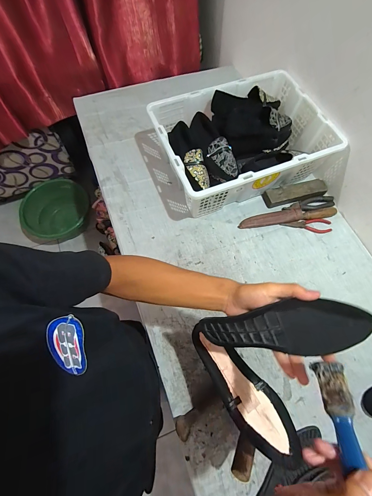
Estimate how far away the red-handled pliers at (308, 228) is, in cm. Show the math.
Edges: (282, 224), (330, 224)
Physical span across the view ≈ 15.1 cm
Span in the image = 330 - 282 = 48 px
Focal length ≈ 240 px
Distance = focal length × physical span / span in the image = 240 × 15.1 / 48 = 75.5 cm
